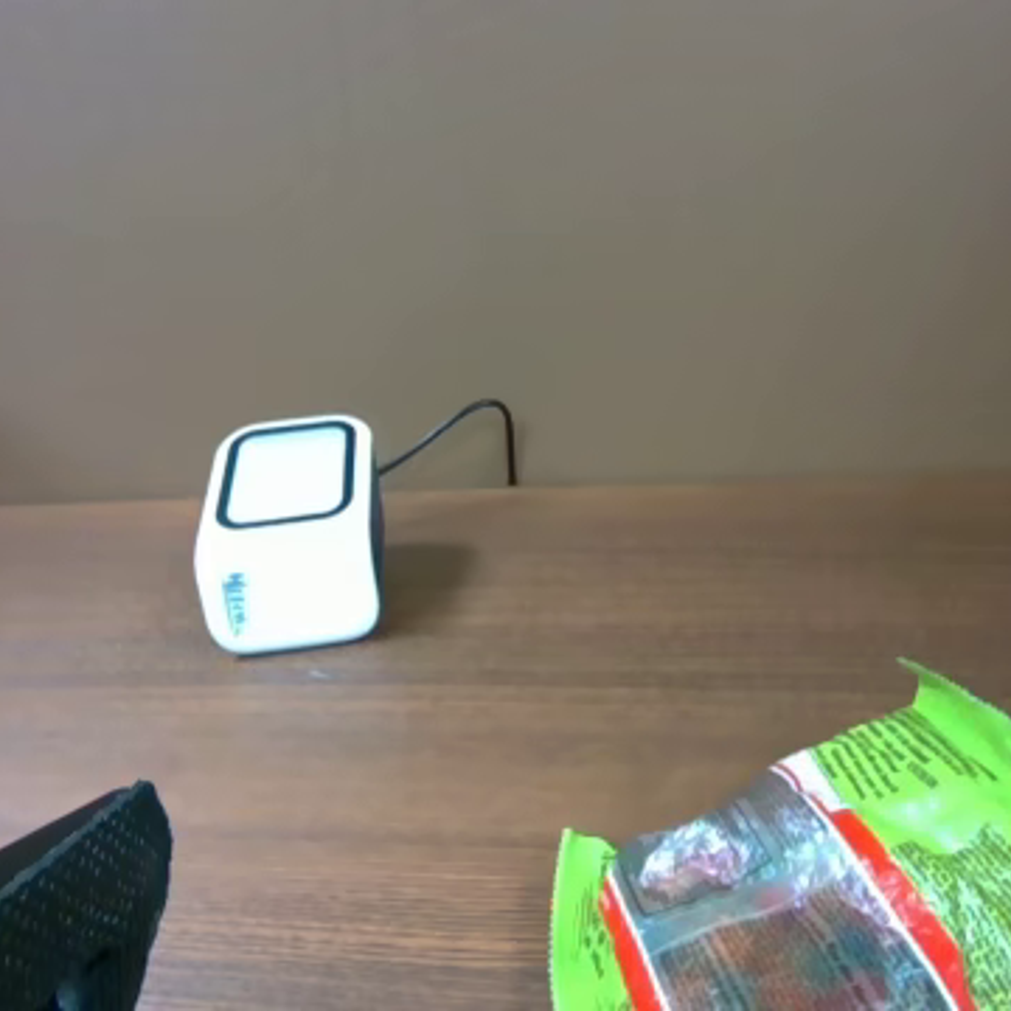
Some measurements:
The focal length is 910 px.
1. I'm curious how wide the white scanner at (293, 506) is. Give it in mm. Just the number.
91
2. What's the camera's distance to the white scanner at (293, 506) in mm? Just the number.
476
